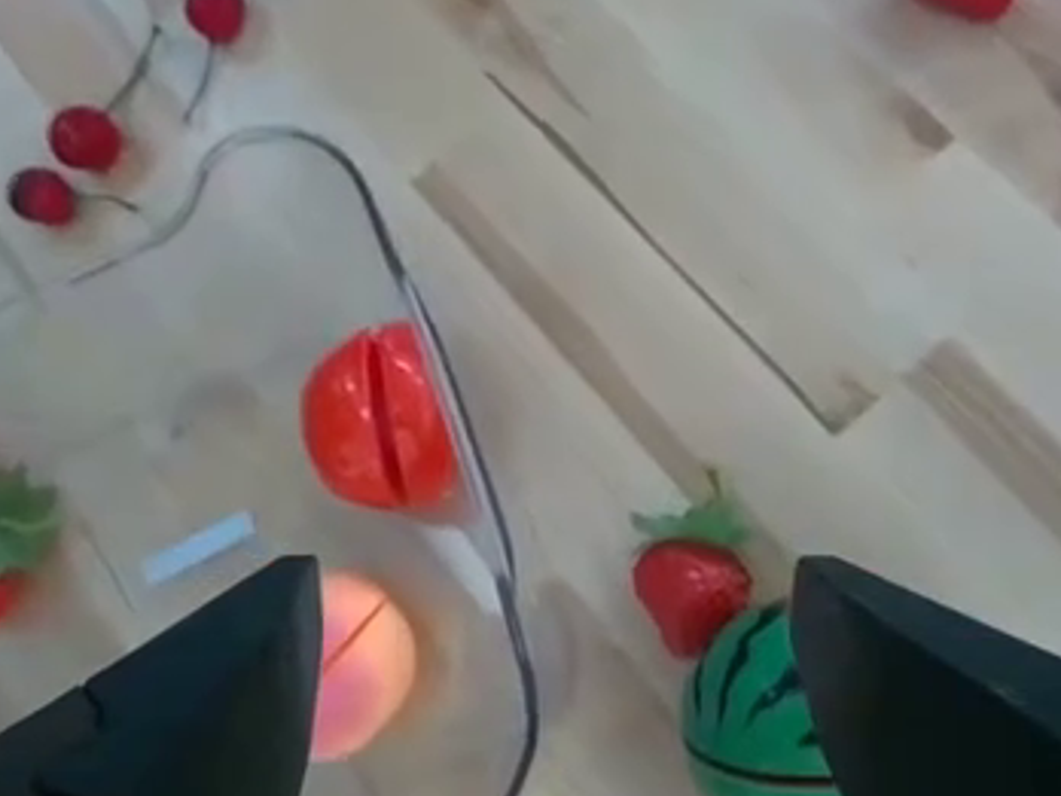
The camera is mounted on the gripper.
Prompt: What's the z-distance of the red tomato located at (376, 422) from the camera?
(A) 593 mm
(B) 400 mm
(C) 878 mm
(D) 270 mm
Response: (D)

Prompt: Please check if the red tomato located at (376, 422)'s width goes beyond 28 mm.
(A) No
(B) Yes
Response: (B)

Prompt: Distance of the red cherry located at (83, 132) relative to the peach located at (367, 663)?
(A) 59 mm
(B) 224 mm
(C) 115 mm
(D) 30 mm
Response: (B)

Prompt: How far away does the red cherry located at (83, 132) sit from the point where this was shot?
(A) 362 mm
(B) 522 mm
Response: (A)

